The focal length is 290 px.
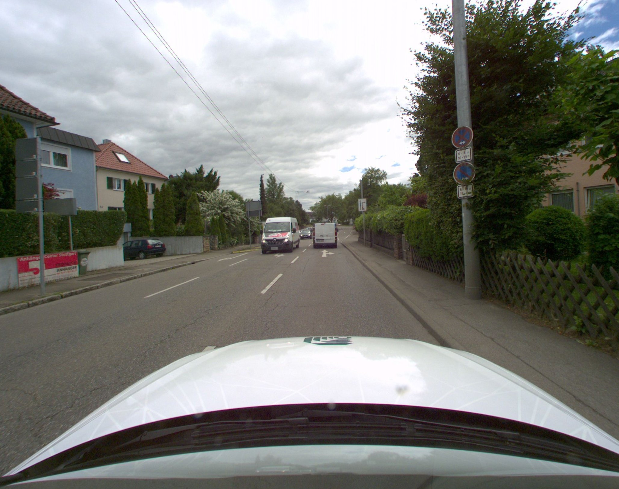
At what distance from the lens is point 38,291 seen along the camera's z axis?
8.54 m

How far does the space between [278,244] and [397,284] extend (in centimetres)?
1301

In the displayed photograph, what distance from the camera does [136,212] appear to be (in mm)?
23998

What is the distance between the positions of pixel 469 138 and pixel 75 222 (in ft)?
45.5

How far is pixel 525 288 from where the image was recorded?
15.0 feet

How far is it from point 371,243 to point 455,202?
14376 millimetres

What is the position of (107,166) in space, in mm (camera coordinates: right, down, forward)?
(-19589, -7607, 29291)

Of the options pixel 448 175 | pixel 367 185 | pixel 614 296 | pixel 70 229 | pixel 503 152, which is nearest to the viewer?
pixel 614 296

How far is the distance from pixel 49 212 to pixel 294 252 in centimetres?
1150

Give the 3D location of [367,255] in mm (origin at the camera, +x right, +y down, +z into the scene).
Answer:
(2867, 499, 14080)

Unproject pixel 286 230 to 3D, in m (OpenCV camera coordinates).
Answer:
(-1.50, -1.00, 20.16)

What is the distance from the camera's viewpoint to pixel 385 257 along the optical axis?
41.7ft

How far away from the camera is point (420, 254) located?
913cm

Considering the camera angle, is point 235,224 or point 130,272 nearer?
point 130,272

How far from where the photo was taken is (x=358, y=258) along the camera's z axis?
45.4 ft

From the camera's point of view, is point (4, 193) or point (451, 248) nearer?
point (451, 248)

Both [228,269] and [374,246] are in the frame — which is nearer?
[228,269]

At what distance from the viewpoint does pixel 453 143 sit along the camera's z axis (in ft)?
18.4

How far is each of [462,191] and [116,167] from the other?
34109 mm

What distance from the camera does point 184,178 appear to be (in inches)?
1350

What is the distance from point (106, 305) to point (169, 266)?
734cm

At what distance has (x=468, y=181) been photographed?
5176mm

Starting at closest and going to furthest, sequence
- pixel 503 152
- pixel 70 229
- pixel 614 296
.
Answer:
pixel 614 296, pixel 503 152, pixel 70 229
